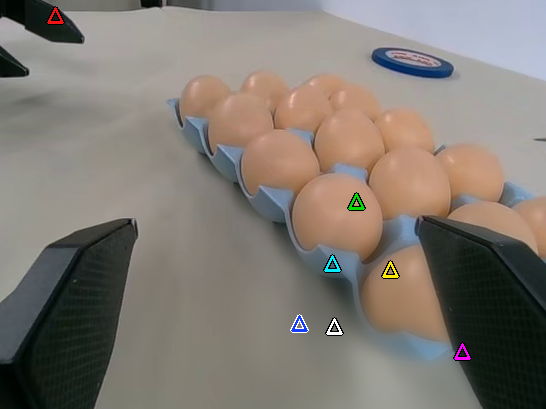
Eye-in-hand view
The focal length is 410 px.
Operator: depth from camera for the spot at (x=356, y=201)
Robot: Measured from the camera, the spot at (x=356, y=201) is 19.6 centimeters away.
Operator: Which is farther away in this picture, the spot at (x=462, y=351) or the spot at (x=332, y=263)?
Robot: Of the spot at (x=462, y=351) and the spot at (x=332, y=263), the one sitting further away is the spot at (x=332, y=263).
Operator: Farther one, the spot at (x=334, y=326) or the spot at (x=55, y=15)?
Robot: Of the spot at (x=334, y=326) and the spot at (x=55, y=15), the more distant from the viewpoint is the spot at (x=55, y=15).
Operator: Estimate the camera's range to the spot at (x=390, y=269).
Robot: Along the camera's viewing axis, the spot at (x=390, y=269) is 17.7 centimeters out.
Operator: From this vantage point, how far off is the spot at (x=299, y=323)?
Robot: The camera is separated from the spot at (x=299, y=323) by 18.0 centimeters.
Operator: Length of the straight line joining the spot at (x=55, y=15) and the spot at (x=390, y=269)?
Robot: The vector from the spot at (x=55, y=15) to the spot at (x=390, y=269) has a length of 33.1 centimeters.
